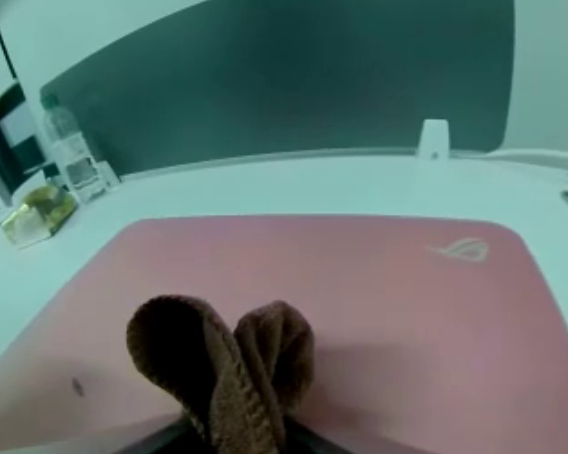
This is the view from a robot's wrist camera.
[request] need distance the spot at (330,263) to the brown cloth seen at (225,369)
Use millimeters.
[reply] roughly 161 millimeters
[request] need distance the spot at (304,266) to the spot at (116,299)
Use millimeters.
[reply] roughly 172 millimeters
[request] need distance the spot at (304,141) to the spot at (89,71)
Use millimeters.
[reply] roughly 403 millimeters
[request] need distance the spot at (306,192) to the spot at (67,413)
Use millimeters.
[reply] roughly 320 millimeters
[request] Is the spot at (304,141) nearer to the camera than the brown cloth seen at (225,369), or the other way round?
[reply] the brown cloth seen at (225,369)
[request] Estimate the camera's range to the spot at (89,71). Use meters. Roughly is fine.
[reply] roughly 0.40 meters
